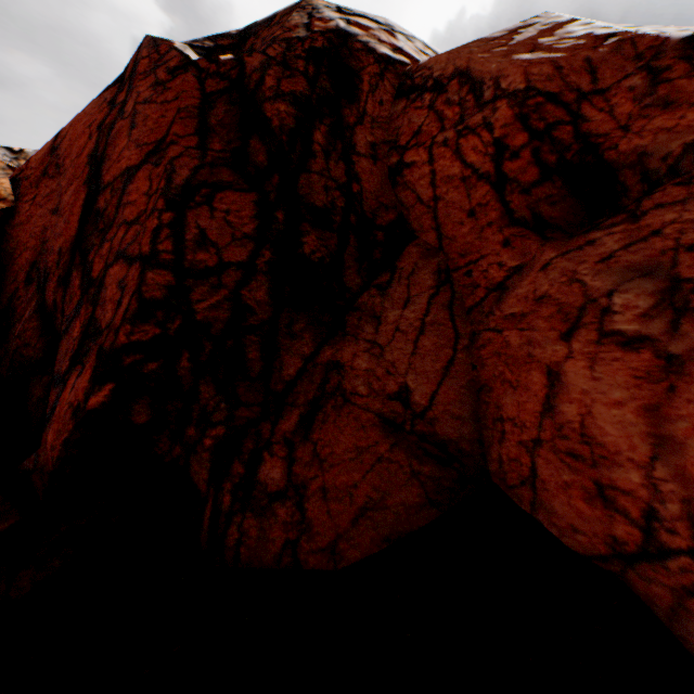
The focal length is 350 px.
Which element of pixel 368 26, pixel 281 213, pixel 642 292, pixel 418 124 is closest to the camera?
pixel 642 292

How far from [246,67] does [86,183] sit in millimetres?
4561

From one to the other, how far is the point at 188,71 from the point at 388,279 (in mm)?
6411

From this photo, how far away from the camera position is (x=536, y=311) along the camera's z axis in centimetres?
495

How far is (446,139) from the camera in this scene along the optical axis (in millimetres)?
6488

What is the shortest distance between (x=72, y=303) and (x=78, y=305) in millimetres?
369

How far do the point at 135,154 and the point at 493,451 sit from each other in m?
8.75

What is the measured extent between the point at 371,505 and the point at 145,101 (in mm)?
9449

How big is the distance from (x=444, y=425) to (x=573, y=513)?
1.96 m

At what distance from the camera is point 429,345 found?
19.7 feet

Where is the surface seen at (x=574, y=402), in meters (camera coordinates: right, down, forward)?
(2.69, 0.66, 4.11)

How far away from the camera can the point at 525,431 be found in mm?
4617

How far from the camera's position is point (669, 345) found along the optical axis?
373 cm

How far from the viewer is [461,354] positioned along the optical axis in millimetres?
5871

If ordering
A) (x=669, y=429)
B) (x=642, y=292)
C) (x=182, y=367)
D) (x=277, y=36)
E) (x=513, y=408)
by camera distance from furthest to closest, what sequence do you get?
(x=277, y=36) > (x=182, y=367) > (x=513, y=408) > (x=642, y=292) > (x=669, y=429)

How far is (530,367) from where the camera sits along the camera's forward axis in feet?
15.6

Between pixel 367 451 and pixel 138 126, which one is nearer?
pixel 367 451

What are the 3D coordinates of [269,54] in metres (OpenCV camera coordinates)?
(-1.64, -6.20, 7.36)

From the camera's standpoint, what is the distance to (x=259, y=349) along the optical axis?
5727mm

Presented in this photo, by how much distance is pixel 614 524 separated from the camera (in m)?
3.47

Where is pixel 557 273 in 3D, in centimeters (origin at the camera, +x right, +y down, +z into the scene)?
(301, -104, 495)

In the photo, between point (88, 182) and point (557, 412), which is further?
point (88, 182)

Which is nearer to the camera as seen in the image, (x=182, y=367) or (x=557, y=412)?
(x=557, y=412)
